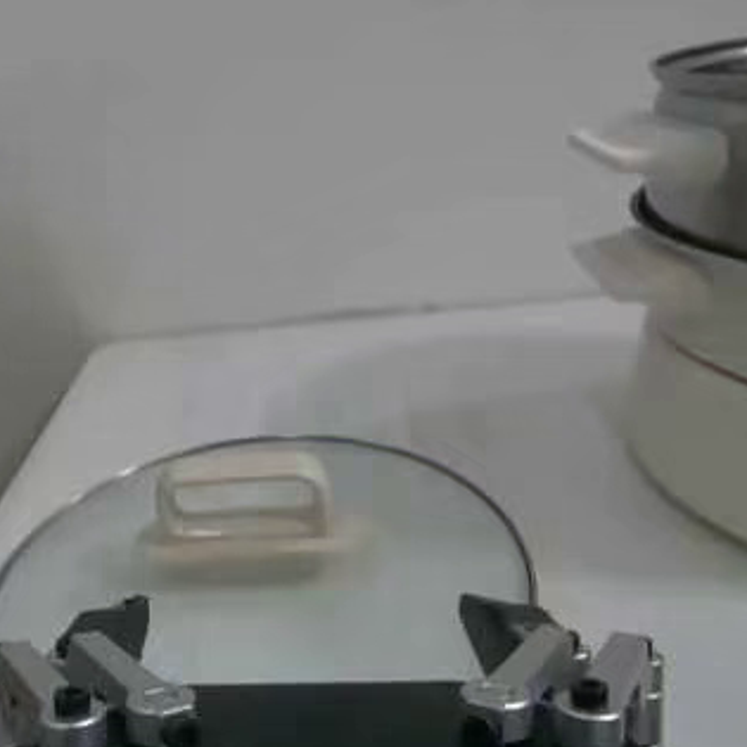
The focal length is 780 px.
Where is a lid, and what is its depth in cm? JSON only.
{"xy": [302, 548], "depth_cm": 38.4}
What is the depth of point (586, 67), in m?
0.630
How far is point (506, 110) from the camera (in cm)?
64.7
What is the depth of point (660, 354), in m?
0.401
